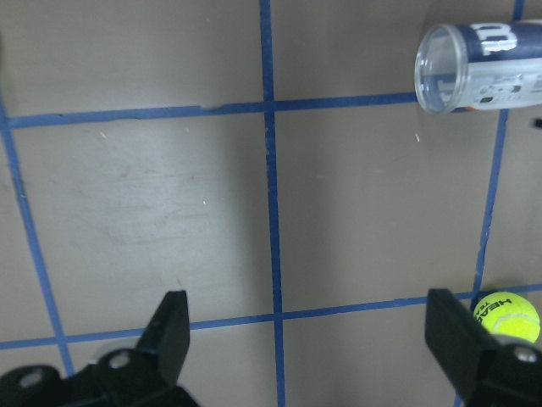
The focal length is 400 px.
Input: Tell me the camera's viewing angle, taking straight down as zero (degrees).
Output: 21
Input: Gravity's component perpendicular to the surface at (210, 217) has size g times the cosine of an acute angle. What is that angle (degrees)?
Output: 0
